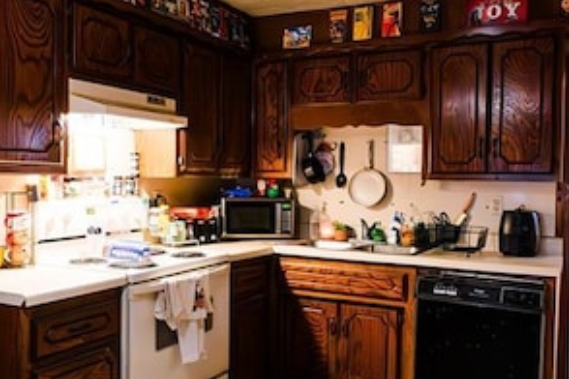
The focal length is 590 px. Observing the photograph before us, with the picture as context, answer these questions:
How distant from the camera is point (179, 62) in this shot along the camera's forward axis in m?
3.37

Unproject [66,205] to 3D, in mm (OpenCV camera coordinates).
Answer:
(-1143, 86, 3016)

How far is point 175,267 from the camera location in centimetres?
274

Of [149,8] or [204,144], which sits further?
[204,144]

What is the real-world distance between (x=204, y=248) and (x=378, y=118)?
1358mm

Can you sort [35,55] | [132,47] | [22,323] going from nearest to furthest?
[22,323] → [35,55] → [132,47]

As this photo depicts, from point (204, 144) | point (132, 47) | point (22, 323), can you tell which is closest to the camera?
point (22, 323)

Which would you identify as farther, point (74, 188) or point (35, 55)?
point (74, 188)

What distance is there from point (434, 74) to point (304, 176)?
111cm

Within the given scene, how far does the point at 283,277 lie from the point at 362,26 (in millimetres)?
1641

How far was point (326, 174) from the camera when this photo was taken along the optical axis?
13.5ft

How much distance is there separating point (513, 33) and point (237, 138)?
5.78 feet

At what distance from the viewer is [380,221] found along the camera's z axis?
157 inches

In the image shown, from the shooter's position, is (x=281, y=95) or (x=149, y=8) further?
(x=281, y=95)

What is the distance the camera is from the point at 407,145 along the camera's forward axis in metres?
3.89

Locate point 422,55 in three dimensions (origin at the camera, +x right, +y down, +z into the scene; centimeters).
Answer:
(81, -80, 362)

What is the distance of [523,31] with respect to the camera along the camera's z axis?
3.35m

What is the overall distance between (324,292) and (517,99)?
154 centimetres

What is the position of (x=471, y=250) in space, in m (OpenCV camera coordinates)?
(1.11, 0.37, 3.64)

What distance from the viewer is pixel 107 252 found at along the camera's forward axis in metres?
2.87

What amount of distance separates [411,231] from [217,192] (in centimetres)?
141

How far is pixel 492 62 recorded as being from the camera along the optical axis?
345 cm

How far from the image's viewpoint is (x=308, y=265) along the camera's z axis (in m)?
3.57
